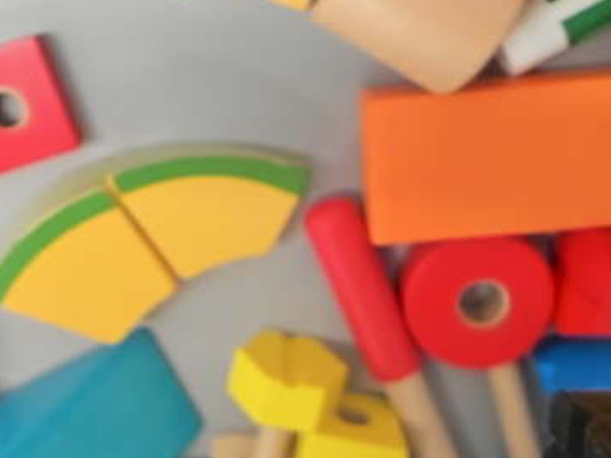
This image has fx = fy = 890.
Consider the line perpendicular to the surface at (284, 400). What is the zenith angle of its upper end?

4°

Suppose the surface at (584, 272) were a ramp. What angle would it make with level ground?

78°

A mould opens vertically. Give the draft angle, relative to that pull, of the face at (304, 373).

2°

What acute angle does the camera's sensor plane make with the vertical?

70°

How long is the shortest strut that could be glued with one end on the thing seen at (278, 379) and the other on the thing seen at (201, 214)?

3 cm

